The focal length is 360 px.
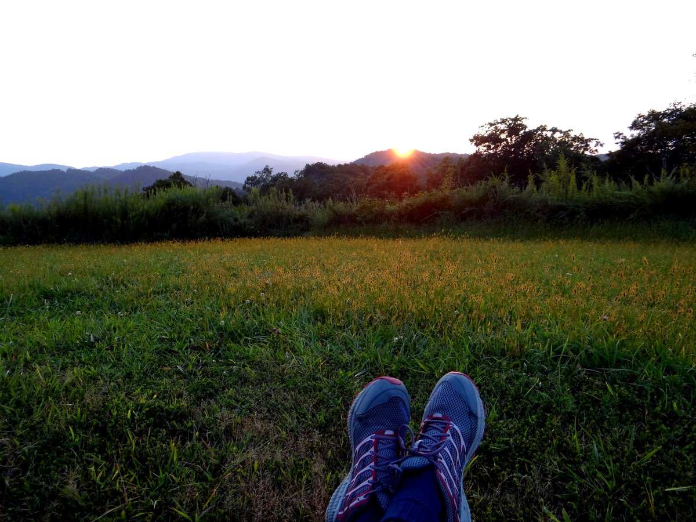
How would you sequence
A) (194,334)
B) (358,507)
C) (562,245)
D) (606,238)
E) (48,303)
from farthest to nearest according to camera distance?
(606,238), (562,245), (48,303), (194,334), (358,507)

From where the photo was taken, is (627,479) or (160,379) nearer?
(627,479)

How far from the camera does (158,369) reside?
7.38ft

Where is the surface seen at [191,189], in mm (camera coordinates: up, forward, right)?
(2231, 11148, -4887)

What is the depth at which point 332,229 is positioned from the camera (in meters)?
11.0

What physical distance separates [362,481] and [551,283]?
2959 millimetres

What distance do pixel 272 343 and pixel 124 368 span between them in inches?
36.3

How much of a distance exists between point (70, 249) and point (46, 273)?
3.75m

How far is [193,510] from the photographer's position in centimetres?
142

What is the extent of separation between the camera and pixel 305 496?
146cm

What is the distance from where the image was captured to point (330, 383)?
6.89 feet

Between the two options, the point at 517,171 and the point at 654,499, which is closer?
the point at 654,499

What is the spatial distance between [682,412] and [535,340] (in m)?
0.76

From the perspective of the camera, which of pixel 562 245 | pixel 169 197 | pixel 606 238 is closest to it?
pixel 562 245

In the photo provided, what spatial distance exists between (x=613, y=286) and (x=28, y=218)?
1352 cm

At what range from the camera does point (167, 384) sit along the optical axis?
2.08 meters

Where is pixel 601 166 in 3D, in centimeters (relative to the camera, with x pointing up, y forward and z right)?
(640, 2414, 1707)

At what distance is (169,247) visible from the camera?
742cm

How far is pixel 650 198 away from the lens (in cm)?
824

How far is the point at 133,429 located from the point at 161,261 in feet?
13.5

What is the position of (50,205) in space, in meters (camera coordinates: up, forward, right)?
(1.61, 10.29, -8.54)

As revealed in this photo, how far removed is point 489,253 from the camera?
538 centimetres

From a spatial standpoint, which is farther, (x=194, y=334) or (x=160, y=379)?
(x=194, y=334)
